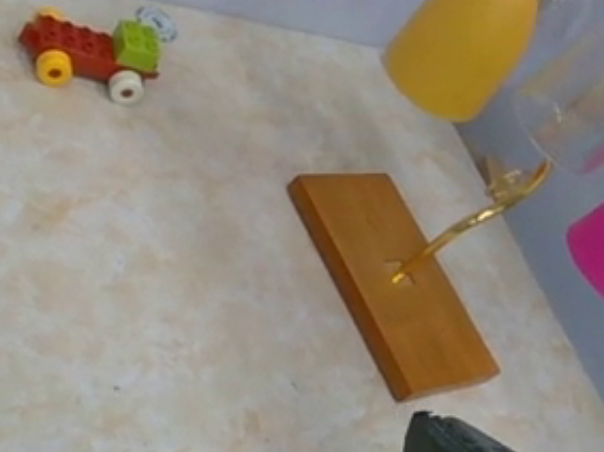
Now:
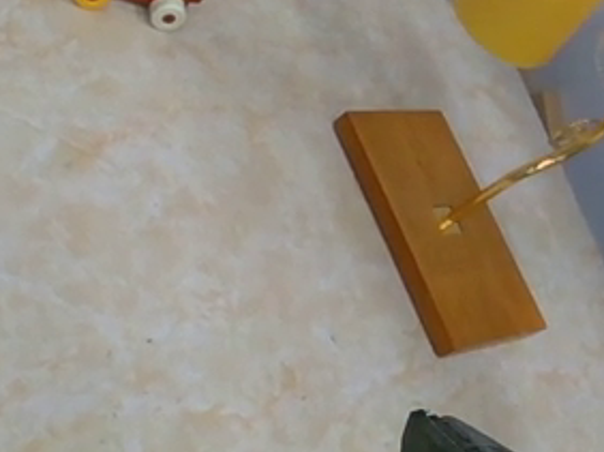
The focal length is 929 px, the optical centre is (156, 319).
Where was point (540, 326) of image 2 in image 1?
[494, 372]
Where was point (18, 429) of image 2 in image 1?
out of view
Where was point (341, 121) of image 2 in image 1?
[294, 184]
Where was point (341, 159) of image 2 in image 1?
[295, 219]
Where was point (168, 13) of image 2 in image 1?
[126, 88]
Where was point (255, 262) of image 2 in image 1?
[216, 314]
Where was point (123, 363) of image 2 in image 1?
[91, 408]
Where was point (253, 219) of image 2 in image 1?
[213, 275]
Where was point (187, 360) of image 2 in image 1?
[153, 406]
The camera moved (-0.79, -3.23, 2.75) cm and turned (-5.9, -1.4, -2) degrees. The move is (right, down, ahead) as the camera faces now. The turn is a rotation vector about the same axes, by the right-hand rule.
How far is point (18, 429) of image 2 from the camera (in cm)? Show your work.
In image 1: out of view, so can't triangulate
Depth ≈ 51.7 cm
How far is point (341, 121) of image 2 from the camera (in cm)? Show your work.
In image 1: (294, 184)
Lens distortion: small
Corrected for the turn = (294, 184) rotated by (5.9, 1.4, 2) degrees = (327, 89)
Parallax in y = 89 - 121 = -32 px
Pixels from centre = 89 - 319 = -230 px
Depth = (focal length * move down - pixels from centre * move ahead) / parallax = (929 * (-3.23) - (-230) * 2.75) / (-32) = (-3000.67 - (-632.5)) / (-32) = -2368.17 / (-32) = 74.0 cm
